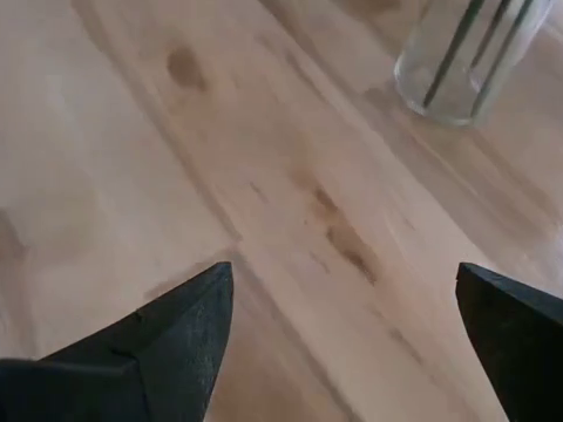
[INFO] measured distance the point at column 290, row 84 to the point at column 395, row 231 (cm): 9.9
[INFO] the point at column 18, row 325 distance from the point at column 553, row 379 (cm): 16.6
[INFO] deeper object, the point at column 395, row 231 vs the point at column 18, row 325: point at column 395, row 231
